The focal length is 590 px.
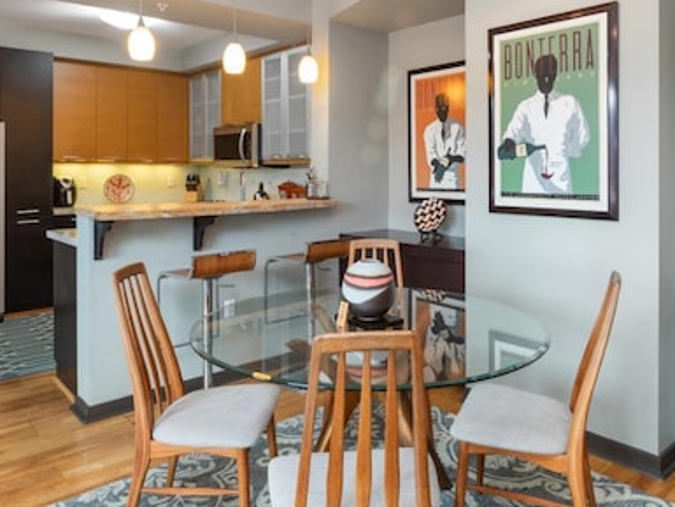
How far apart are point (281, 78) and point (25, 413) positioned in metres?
3.10

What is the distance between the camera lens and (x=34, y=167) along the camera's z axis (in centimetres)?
546

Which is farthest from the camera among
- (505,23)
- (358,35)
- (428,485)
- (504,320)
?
(358,35)

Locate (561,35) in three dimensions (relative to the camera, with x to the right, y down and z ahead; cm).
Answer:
(110, -107, 283)

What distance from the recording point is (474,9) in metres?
3.21

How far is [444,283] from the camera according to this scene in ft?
11.9

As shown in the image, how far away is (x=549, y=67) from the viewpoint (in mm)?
2882

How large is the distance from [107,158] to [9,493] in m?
4.17

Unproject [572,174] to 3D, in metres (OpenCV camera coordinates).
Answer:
(1.15, -0.39, 2.86)

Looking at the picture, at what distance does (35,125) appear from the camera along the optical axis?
5.44m

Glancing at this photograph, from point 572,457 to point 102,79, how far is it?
573 cm

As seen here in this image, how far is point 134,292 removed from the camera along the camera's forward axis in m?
2.18

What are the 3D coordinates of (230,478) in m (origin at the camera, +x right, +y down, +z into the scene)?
(-0.46, 0.97, 2.60)

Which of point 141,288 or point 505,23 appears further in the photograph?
point 505,23

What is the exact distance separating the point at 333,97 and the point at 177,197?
3325mm

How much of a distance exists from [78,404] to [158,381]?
1448 mm

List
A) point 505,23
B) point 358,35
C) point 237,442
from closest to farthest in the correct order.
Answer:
point 237,442
point 505,23
point 358,35

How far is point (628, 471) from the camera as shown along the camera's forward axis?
2.72m

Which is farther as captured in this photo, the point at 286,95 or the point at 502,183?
the point at 286,95

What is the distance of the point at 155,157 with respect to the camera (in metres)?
6.34

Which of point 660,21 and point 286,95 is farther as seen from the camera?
point 286,95

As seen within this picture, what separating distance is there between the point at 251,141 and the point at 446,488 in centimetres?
356

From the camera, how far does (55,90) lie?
18.6 feet
